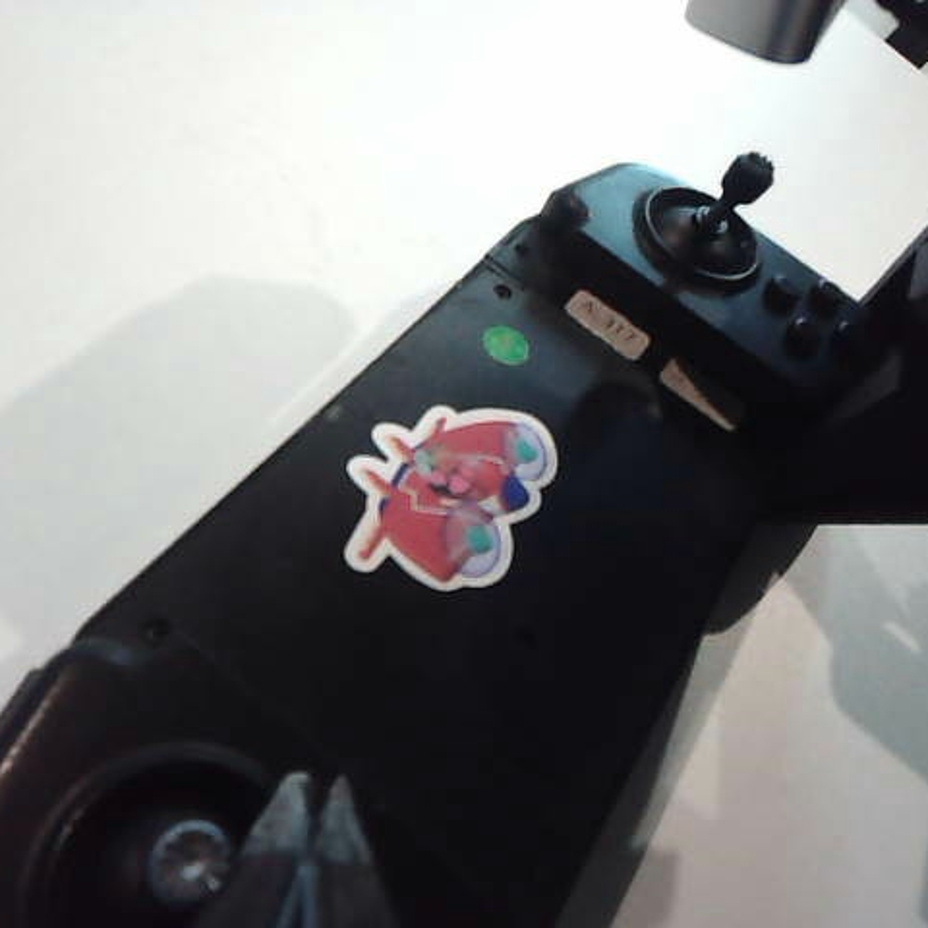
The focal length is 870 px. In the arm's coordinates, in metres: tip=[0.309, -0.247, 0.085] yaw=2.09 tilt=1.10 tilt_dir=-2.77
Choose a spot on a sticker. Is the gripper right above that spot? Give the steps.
Sticker: at (459, 474)
Spot straight below the gripper: (238, 886)
Gap right in the image ~ 0.028 m
Gap up in the image ~ 0.065 m
Image right, in the arm's axes = (cos(yaw), sin(yaw)) = (cos(2.09), sin(2.09)) = (-0.496, 0.868)
Image up, in the arm's axes = (-sin(yaw), cos(yaw)) = (-0.868, -0.496)
Move = gap right * image right + gap up * image up = 0.028 * (-0.496, 0.868) + 0.065 * (-0.868, -0.496) = (-0.070, -0.008) m
Goal = tip + move = (0.309, -0.247) + (-0.070, -0.008) = (0.239, -0.255) m
Distance to move = sqrt((-0.070)**2 + (-0.008)**2) = 0.070 m
Lined up (within 0.02 m)? 0.070 >= 0.02, so no
